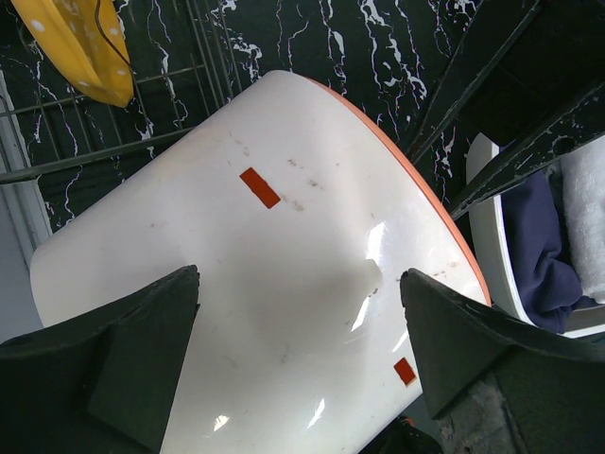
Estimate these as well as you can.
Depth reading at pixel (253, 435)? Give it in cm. It's roughly 15.5 cm from the lens.
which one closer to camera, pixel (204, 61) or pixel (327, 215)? Pretty sure it's pixel (327, 215).
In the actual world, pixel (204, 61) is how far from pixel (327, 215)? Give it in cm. Around 29.6 cm.
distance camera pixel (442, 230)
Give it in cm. Roughly 17.0 cm.
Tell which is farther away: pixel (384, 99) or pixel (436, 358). Pixel (384, 99) sits farther back.
